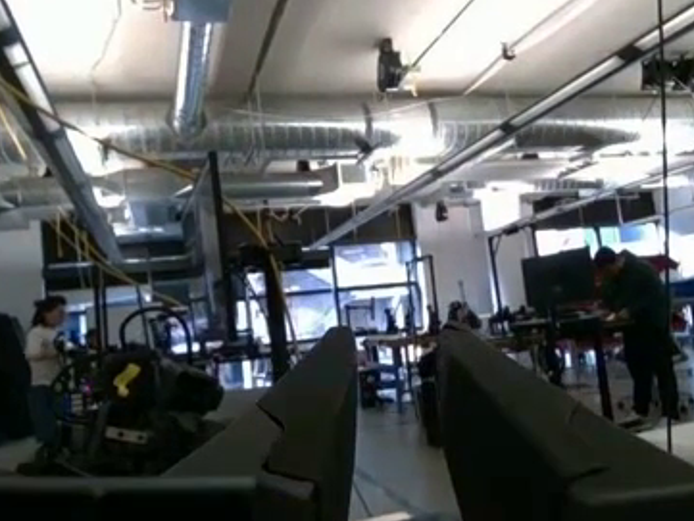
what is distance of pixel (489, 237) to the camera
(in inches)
~202.2 inches

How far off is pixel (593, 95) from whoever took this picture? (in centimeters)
~460.1 centimeters

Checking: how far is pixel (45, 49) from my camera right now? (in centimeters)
~340.2 centimeters

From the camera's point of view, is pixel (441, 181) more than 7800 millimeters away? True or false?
false

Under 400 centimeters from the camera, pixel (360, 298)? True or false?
false

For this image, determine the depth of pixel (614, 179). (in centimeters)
~509.5 centimeters

